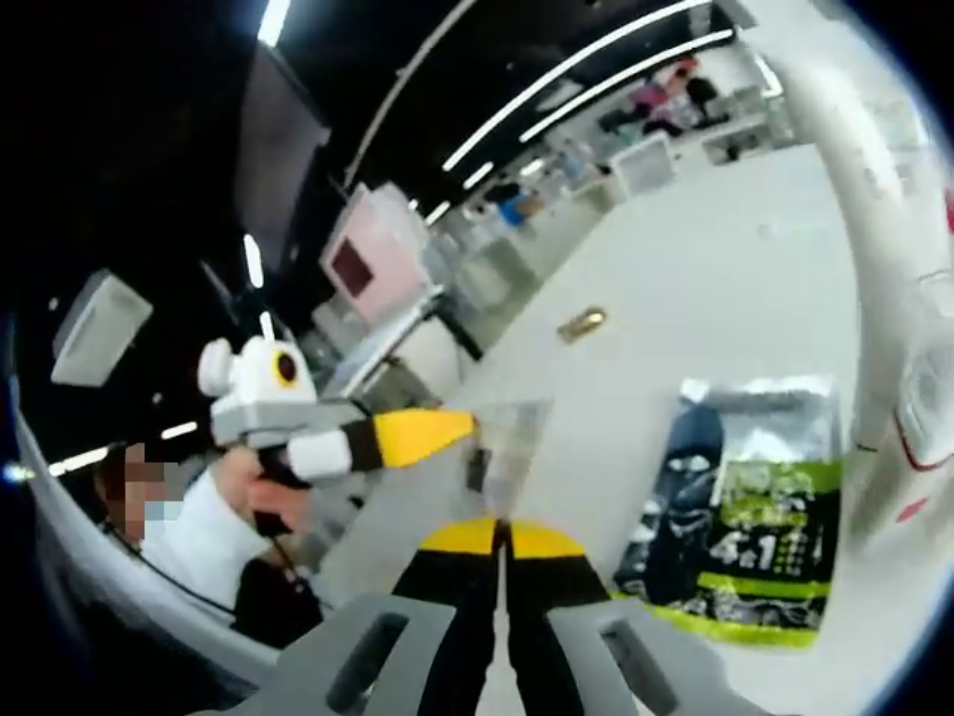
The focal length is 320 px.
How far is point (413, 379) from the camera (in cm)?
189.8
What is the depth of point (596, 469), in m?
0.209
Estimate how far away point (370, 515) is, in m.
0.355
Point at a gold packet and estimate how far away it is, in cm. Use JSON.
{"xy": [582, 322], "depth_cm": 39.6}
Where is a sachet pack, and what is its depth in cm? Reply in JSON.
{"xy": [738, 522], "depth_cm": 11.0}
